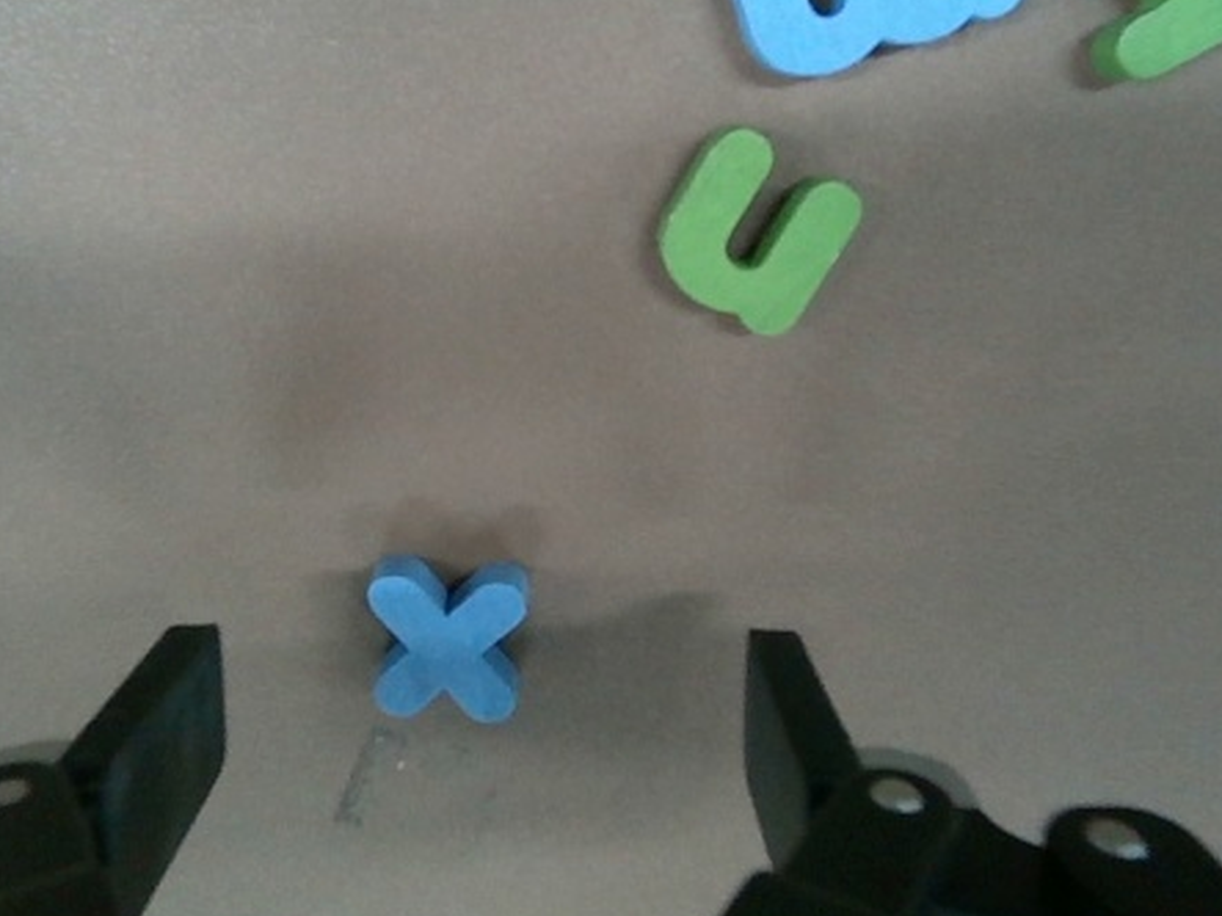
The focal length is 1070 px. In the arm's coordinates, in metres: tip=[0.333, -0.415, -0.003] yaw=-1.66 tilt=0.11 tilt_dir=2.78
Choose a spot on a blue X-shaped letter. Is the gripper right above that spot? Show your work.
Blue X-shaped letter: at (445, 633)
Going straight down, the gripper lands at: (483, 700)
Offset right in the image ≈ -0.005 m
Offset up in the image ≈ 0.012 m
Image right, in the arm's axes = (cos(yaw), sin(yaw)) = (cos(-1.66), sin(-1.66)) = (-0.089, -0.996)
Image up, in the arm's axes = (-sin(yaw), cos(yaw)) = (0.996, -0.089)
Move = offset right × image right + offset up × image up = -0.005 × (-0.089, -0.996) + 0.012 × (0.996, -0.089) = (0.012, 0.004) m
Goal = tip + move = (0.333, -0.415) + (0.012, 0.004) = (0.345, -0.411) m
Length of the move = √(0.012² + 0.004²) = 0.013 m
Lined up (within 0.02 m)? 0.013 < 0.02, so yes
